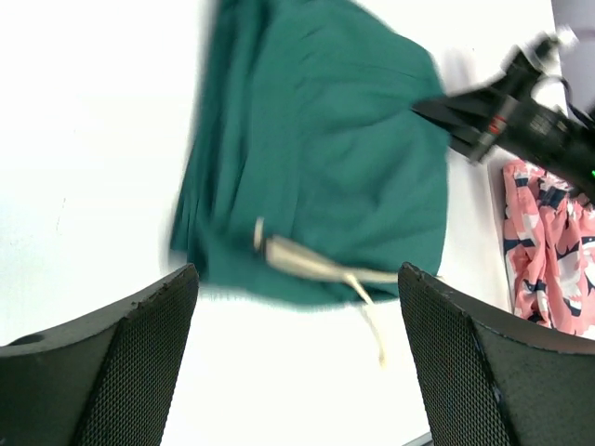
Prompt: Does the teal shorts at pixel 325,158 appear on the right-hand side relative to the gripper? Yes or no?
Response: yes

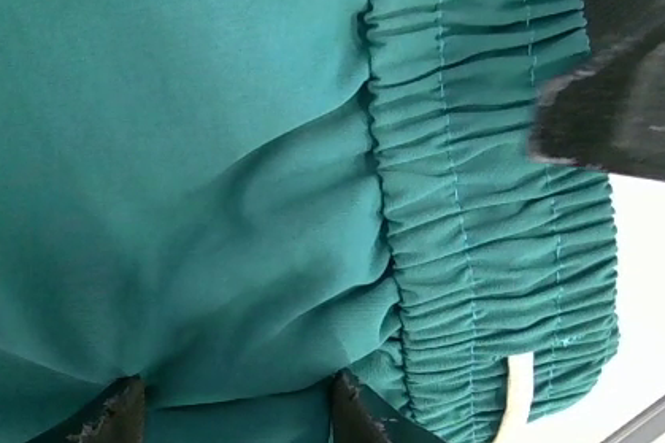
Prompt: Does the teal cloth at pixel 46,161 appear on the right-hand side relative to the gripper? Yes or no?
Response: no

